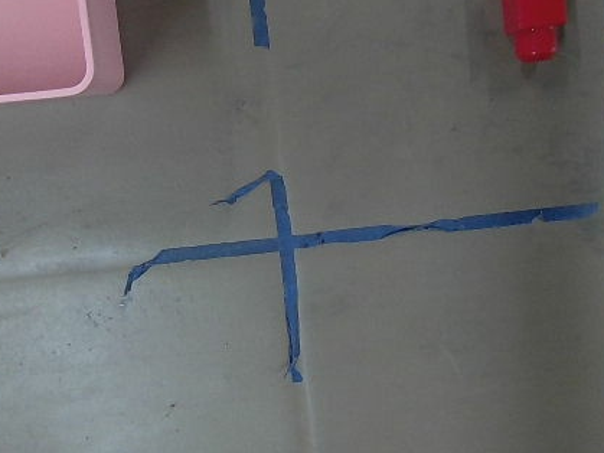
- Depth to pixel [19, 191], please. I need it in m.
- Approximately 0.466 m
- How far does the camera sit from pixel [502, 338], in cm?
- Approximately 48.0 cm
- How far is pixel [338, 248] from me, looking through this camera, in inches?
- Approximately 18.6 in
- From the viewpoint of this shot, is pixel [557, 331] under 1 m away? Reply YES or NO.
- YES
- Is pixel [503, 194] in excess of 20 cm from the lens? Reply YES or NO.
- YES
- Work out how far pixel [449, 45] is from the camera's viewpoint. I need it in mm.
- Approximately 455 mm
